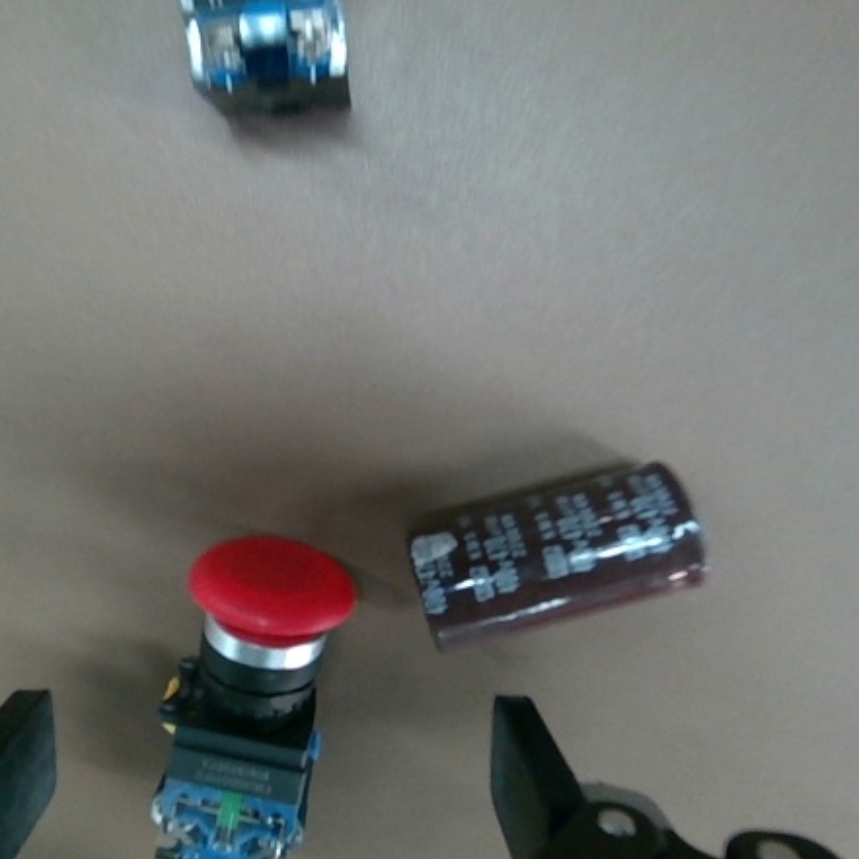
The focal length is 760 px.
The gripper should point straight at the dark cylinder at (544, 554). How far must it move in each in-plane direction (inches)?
2.3 right / 1.4 up

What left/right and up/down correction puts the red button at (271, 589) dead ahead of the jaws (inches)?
0.1 left / 1.1 up

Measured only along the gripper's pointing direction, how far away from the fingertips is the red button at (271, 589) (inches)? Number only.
0.2

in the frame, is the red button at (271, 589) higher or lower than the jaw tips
higher

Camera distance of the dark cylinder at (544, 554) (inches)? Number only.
6.4

